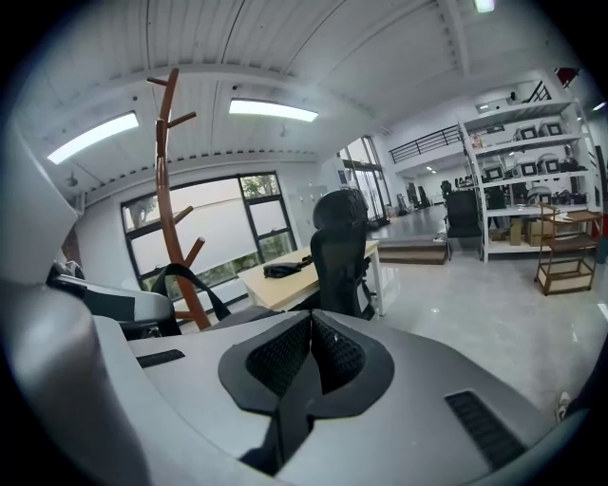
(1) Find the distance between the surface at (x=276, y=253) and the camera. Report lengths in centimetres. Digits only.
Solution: 311.1
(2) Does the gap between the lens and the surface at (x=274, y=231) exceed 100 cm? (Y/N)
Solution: Y
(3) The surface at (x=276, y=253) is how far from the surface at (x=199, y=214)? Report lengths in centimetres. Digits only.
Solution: 174.3
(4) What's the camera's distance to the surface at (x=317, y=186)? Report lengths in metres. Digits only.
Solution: 2.832
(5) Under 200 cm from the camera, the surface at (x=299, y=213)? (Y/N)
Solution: N
